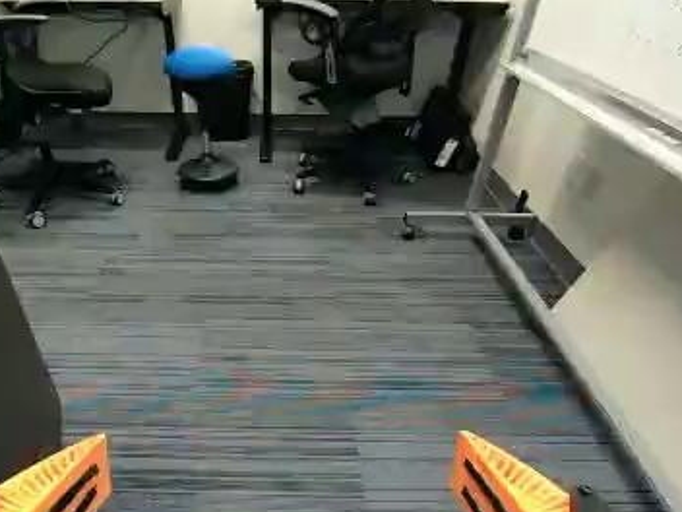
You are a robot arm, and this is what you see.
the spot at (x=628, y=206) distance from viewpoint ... 5 ft
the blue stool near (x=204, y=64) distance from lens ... 7 ft
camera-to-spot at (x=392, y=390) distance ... 4 ft
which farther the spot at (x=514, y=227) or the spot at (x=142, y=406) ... the spot at (x=514, y=227)
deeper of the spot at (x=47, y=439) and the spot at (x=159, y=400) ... the spot at (x=159, y=400)
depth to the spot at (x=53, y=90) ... 6 ft
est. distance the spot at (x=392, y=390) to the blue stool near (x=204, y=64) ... 5 ft
